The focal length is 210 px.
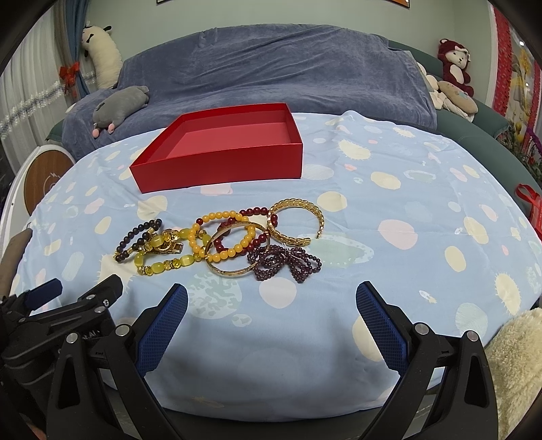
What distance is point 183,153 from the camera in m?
0.351

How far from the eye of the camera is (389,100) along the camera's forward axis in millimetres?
850

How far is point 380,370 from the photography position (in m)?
0.110

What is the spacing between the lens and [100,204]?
0.875 ft

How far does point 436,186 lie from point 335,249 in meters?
0.233

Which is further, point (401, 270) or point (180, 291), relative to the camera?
point (401, 270)

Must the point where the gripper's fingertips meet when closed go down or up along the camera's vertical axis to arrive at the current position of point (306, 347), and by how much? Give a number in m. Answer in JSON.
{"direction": "down", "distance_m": 0.048}

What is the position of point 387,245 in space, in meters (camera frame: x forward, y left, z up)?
(0.187, -0.115, -0.018)

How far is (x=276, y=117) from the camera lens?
422 millimetres

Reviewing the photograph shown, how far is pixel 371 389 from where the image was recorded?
10.1 cm

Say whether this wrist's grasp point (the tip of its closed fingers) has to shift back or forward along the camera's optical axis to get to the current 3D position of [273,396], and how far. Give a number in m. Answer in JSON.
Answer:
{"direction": "back", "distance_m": 0.024}

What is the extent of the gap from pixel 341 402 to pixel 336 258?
0.123 m

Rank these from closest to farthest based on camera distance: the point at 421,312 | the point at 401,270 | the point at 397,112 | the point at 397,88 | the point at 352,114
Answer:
1. the point at 421,312
2. the point at 401,270
3. the point at 352,114
4. the point at 397,112
5. the point at 397,88

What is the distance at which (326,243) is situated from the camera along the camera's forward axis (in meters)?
0.194

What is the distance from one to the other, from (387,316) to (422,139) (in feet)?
1.734

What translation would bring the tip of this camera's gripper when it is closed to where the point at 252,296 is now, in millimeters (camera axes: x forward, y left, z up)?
(32, 17, -18)

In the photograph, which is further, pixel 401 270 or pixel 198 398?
pixel 401 270

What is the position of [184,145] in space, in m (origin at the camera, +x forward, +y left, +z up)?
(0.380, 0.179, 0.169)

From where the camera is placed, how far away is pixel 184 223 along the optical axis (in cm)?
22.4

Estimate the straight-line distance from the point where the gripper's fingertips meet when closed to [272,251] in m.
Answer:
0.055

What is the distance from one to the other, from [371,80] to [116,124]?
60.78 inches

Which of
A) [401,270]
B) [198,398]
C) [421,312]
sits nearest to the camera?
[198,398]

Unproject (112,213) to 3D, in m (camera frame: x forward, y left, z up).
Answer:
(0.247, 0.238, 0.022)

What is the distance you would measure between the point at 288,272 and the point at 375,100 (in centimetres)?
109.2

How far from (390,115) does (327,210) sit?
0.997 meters

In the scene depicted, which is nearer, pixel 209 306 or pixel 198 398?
pixel 198 398

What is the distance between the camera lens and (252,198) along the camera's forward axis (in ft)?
0.808
